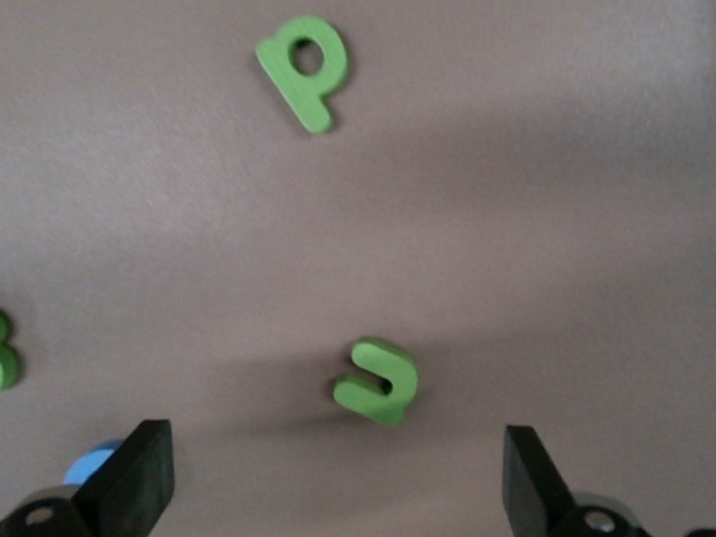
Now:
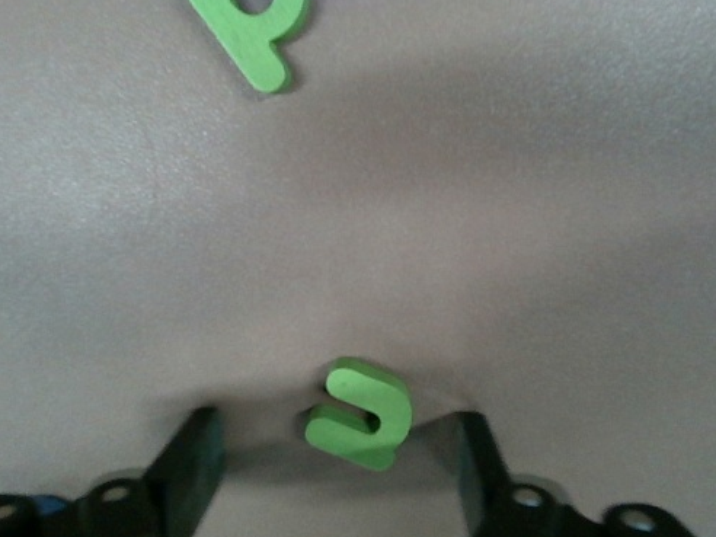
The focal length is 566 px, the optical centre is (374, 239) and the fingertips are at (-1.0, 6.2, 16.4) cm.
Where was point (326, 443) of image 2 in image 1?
[349, 402]
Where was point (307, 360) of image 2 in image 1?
[338, 337]
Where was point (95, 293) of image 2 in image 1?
[175, 280]
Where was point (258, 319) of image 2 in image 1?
[300, 304]
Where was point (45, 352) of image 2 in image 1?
[134, 326]
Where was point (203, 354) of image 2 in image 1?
[255, 331]
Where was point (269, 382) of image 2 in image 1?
[306, 353]
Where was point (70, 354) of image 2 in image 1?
[154, 327]
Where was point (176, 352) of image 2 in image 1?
[234, 329]
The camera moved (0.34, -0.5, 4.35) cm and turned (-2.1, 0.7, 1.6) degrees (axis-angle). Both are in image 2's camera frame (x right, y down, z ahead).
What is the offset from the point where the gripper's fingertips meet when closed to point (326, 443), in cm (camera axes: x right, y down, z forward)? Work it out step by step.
In image 1: (349, 402)
Lens distortion: small
With the camera's turn undone = (349, 402) rotated by (2.1, -0.7, -1.6) degrees = (347, 381)
Disparity in y = 381 - 443 = -62 px
Pixels from centre = 381 - 239 = 142 px
Depth = (focal length * move down - pixels from centre * move ahead) / disparity = (566 * (-0.5) - 142 * 4.35) / (-62) = (-283 - 617.7) / (-62) = -900.7 / (-62) = 14.5 cm
Right of the camera = (x - centre x) * depth / focal length = (326 - 374) * 14.5 / 566 = -1.2 cm
Down from the camera = (y - centre y) * depth / focal length = (443 - 239) * 14.5 / 566 = 5.2 cm
Offset = (right, down, depth) - fingertips = (-1.2, 5.2, 14.5) - (-1.0, 6.2, 16.4) = (-0.2, -1.0, -1.9) cm
Would the fingertips close on that exact spot? maybe
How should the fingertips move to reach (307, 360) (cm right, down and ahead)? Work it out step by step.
In image 1: (338, 337)
Lens distortion: small
With the camera's turn undone = (338, 337) rotated by (2.1, -0.7, -1.6) degrees = (334, 317)
Disparity in y = 317 - 360 = -43 px
Pixels from centre = 317 - 239 = 78 px
Depth = (focal length * move down - pixels from centre * move ahead) / disparity = (566 * (-0.5) - 78 * 4.35) / (-43) = (-283 - 339.3) / (-43) = -622.3 / (-43) = 14.5 cm
Right of the camera = (x - centre x) * depth / focal length = (307 - 374) * 14.5 / 566 = -1.7 cm
Down from the camera = (y - centre y) * depth / focal length = (360 - 239) * 14.5 / 566 = 3.1 cm
Offset = (right, down, depth) - fingertips = (-1.7, 3.1, 14.5) - (-1.0, 6.2, 16.4) = (-0.7, -3.1, -1.9) cm
Would the fingertips close on that exact spot? no
